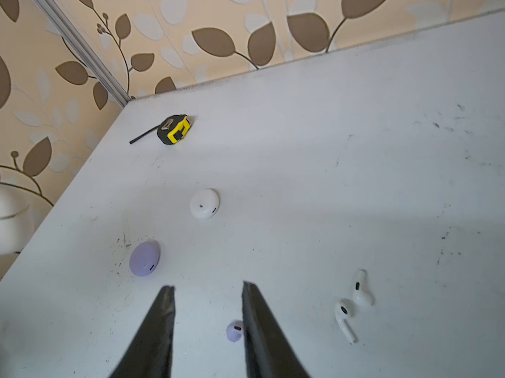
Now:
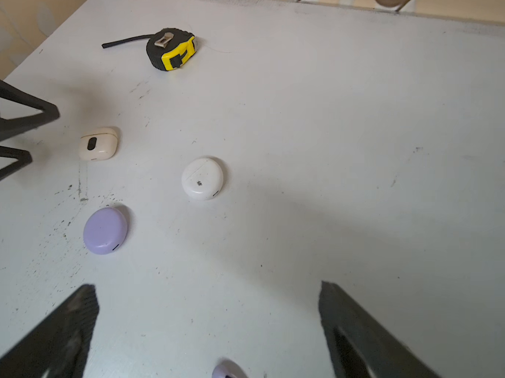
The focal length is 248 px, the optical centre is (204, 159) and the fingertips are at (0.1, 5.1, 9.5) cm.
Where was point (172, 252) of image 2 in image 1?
[191, 259]
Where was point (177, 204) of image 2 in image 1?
[190, 226]
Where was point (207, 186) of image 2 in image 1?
[207, 206]
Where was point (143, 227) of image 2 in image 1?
[169, 249]
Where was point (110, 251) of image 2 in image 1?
[149, 271]
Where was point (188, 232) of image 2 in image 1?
[200, 242]
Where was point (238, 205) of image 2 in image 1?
[231, 213]
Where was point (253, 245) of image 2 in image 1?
[244, 236]
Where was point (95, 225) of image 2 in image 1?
[137, 256]
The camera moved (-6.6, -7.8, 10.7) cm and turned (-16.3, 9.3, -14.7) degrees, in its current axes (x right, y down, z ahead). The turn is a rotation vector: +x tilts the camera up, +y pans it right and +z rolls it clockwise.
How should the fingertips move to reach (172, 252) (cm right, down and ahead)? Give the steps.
In image 1: (191, 259)
Lens distortion: small
Corrected for the turn = (191, 259) rotated by (16.3, -9.3, 14.7) degrees = (137, 175)
Parallax in y = 175 - 252 = -77 px
Pixels from centre = 175 - 159 = 16 px
Depth = (focal length · move down - pixels from centre · move ahead) / parallax = (248 · (-7.8) - 16 · 10.7) / (-77) = (-1934.4 - 171.2) / (-77) = -2105.6 / (-77) = 27.3 cm
Right of the camera ≈ -3.5 cm
Down from the camera ≈ 9.6 cm
From the fingertips = (right, down, depth) - fingertips = (-3.5, 9.6, 27.3) - (0.1, 5.1, 9.5) = (-3.6, 4.5, 17.8) cm
Would the fingertips close on that exact spot? no
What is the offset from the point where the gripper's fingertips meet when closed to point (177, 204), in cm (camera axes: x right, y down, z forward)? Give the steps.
In image 1: (190, 226)
Lens distortion: small
Corrected for the turn = (190, 226) rotated by (16.3, -9.3, 14.7) degrees = (143, 144)
Parallax in y = 144 - 204 = -60 px
Pixels from centre = 144 - 159 = -15 px
Depth = (focal length · move down - pixels from centre · move ahead) / parallax = (248 · (-7.8) - (-15) · 10.7) / (-60) = (-1934.4 - (-160.5)) / (-60) = -1773.9 / (-60) = 29.6 cm
Right of the camera ≈ -3.2 cm
Down from the camera ≈ 5.0 cm
From the fingertips = (right, down, depth) - fingertips = (-3.2, 5.0, 29.6) - (0.1, 5.1, 9.5) = (-3.3, -0.1, 20.1) cm
Would the fingertips close on that exact spot? no
